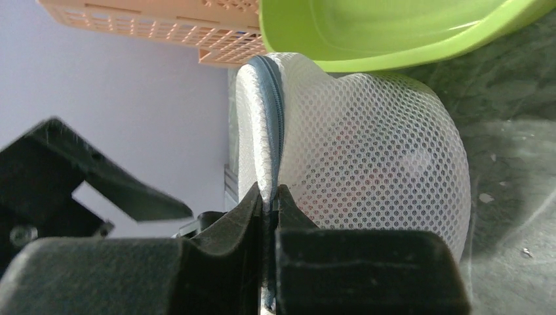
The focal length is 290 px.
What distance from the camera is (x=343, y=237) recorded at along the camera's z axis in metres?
0.034

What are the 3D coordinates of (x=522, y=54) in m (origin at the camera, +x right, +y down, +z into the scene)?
(0.146, -0.062, 0.171)

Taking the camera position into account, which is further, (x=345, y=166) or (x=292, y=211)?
(x=345, y=166)

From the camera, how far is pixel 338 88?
16.2 cm

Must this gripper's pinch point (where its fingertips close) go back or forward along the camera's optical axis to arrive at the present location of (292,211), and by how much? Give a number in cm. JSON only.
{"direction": "back", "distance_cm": 4.8}

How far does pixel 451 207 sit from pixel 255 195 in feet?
0.365

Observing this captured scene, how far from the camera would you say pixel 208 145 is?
724 millimetres

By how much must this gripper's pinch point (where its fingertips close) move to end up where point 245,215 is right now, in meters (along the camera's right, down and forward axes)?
(-0.007, 0.002, -0.052)

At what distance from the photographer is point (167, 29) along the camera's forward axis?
315 millimetres

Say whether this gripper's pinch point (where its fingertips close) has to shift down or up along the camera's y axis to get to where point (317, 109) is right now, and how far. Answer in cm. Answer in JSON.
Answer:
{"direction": "up", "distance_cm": 4.3}

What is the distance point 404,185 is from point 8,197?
0.820ft

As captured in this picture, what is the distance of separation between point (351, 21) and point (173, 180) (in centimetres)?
57.3

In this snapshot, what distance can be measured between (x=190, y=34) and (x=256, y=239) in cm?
33.1

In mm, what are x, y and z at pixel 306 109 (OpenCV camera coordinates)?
(12, -24, 147)

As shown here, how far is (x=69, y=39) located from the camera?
554mm

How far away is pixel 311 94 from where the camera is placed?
0.496 ft

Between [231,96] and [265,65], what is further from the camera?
[231,96]

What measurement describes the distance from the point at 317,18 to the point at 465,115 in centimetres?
19.6

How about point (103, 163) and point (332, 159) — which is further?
point (103, 163)

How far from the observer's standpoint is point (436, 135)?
16.2 cm

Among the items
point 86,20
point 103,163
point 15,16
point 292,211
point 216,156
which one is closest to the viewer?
point 292,211

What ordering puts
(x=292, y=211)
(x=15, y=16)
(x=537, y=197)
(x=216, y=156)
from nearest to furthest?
(x=292, y=211)
(x=537, y=197)
(x=15, y=16)
(x=216, y=156)

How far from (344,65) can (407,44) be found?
7.7 cm

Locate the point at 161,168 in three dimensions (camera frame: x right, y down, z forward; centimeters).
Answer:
(-29.4, 3.1, 68.5)

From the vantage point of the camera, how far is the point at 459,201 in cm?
15.9

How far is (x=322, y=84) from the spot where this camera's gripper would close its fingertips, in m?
0.066

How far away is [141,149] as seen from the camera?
0.656m
